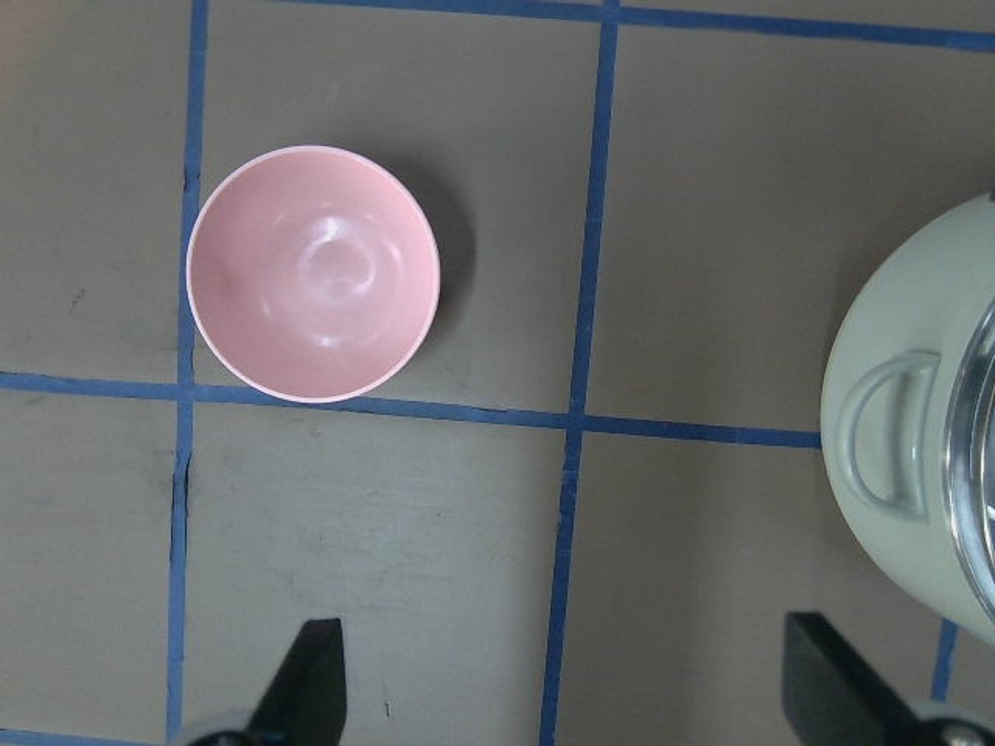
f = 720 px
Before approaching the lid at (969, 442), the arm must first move 17.6 cm to the right and 1.7 cm up.
